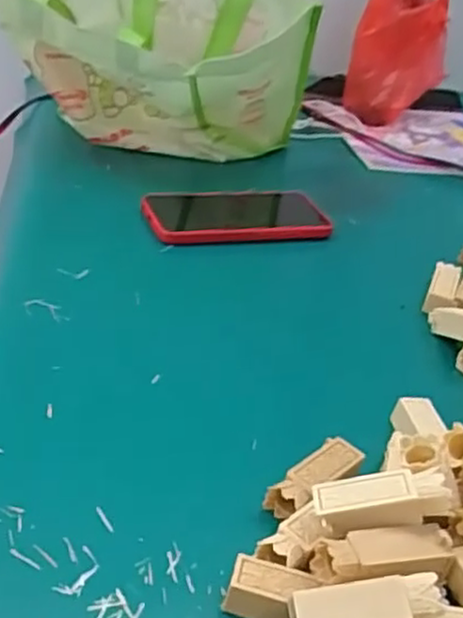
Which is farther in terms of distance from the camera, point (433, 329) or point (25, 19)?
point (25, 19)

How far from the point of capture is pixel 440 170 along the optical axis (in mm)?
861

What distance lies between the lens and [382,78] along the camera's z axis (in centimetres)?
94.6

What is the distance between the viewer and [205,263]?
600 millimetres

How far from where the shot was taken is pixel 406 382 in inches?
19.95

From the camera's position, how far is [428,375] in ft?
1.691

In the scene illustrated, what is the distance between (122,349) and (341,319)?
18.5cm

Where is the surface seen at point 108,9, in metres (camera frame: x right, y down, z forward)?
(-0.135, -0.322, 0.792)

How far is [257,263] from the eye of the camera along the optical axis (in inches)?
24.16

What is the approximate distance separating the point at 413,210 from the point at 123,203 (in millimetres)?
302

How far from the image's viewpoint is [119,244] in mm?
583

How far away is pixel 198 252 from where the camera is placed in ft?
2.001

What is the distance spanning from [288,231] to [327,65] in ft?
2.050

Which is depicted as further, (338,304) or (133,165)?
(133,165)

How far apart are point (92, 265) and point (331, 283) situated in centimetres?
19.9

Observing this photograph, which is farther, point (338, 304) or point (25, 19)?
point (25, 19)

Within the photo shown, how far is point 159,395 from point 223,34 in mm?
421

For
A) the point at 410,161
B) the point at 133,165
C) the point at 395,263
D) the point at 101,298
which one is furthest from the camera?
the point at 410,161

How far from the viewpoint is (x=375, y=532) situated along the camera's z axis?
0.319m

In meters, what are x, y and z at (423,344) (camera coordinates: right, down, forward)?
(0.146, 0.028, 0.547)

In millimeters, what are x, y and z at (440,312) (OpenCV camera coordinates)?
(160, 4, 554)

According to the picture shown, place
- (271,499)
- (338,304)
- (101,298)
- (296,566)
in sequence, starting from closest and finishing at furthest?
(296,566) < (271,499) < (101,298) < (338,304)

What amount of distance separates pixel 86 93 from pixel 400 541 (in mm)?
582
